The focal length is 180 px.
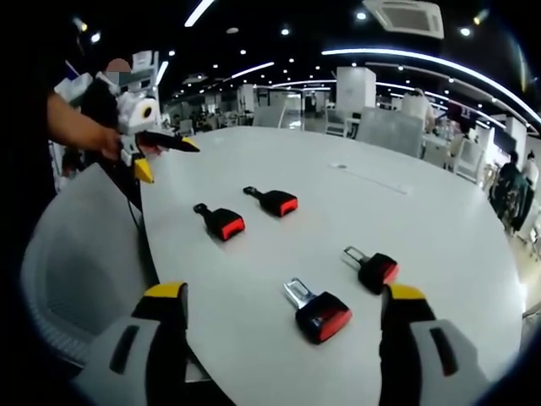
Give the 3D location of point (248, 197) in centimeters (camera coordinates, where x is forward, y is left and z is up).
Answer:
(41.9, 6.6, 2.2)

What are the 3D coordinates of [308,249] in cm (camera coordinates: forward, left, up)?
(27.1, -5.0, -6.7)

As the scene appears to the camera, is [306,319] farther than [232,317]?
No

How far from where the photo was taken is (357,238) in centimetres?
28.6

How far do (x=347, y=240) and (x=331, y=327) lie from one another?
0.551ft

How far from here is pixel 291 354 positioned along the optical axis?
138 mm

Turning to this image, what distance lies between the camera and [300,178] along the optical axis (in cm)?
51.0

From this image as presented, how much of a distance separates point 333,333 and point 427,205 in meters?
0.450

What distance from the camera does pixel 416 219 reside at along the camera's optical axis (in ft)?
1.046

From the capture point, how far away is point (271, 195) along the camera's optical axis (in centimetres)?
36.5

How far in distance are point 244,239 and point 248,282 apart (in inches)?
3.41

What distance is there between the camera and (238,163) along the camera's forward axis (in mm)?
643

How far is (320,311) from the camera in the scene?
158 mm

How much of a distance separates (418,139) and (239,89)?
6359mm

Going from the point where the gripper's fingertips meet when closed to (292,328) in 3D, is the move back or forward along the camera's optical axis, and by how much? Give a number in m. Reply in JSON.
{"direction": "forward", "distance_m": 0.041}

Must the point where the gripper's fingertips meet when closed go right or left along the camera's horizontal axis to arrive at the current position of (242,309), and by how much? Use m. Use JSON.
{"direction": "left", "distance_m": 0.046}

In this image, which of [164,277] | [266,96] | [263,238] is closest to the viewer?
[164,277]

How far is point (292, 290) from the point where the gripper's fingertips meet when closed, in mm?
91

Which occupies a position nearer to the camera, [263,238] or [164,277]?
[164,277]

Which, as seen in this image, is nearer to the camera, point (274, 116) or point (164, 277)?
point (164, 277)

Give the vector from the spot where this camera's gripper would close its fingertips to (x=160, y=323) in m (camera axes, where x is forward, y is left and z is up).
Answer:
(-0.067, 0.060, 0.006)

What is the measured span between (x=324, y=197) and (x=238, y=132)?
1.211m

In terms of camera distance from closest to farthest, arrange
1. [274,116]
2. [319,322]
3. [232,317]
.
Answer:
[319,322]
[232,317]
[274,116]

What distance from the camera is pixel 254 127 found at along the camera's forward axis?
1.607 m

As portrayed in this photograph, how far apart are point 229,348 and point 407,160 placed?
3.369 ft

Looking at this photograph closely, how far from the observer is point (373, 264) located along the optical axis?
0.672 ft

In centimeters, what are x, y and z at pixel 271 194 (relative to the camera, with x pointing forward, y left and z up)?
(37.3, 1.0, 2.7)
